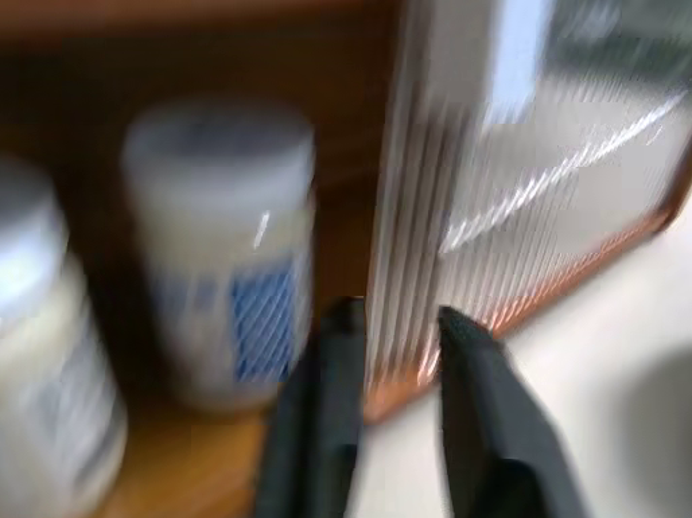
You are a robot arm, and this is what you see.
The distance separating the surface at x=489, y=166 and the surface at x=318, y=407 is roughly 10.3 centimetres.
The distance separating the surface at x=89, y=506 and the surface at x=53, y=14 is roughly 12.2 centimetres.
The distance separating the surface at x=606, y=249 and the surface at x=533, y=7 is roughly 18.3 centimetres.
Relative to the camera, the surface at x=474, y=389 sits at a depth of 8.1 centimetres.
